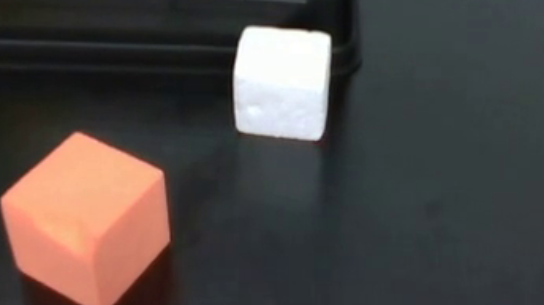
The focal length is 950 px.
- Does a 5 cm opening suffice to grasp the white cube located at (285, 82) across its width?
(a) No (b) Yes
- b
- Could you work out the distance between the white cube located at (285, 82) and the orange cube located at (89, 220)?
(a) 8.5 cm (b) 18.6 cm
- a
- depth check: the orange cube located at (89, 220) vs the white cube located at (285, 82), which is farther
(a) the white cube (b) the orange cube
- a
